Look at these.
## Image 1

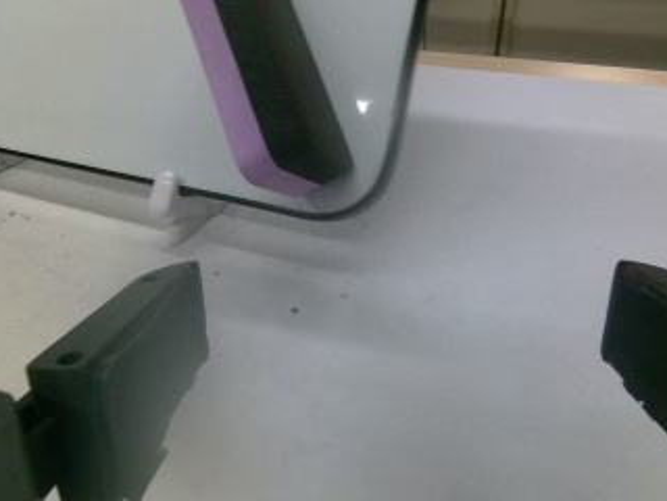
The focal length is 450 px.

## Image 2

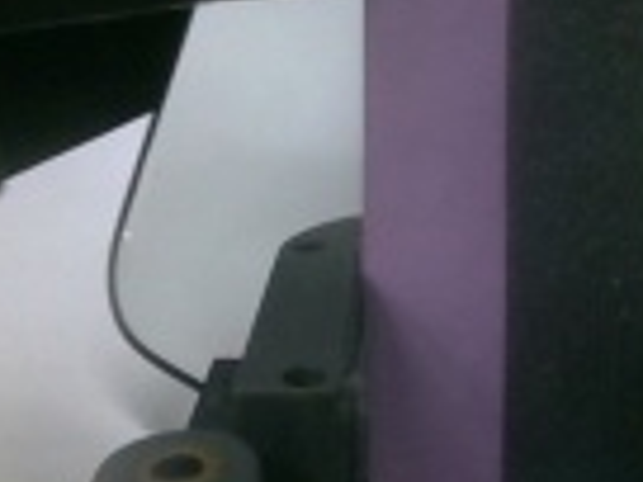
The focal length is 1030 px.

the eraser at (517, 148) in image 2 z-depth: 7.4 centimetres
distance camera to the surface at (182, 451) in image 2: 6.9 centimetres
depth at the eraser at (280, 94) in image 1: 15.8 centimetres
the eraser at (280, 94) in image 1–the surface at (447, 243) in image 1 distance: 10.7 centimetres
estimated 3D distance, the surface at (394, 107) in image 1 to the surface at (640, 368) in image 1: 13.5 centimetres
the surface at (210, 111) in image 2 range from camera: 29.7 centimetres
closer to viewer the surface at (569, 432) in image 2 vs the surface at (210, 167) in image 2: the surface at (569, 432) in image 2
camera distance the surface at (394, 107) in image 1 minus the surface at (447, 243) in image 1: -3.1 centimetres
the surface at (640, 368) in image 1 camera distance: 8.2 centimetres
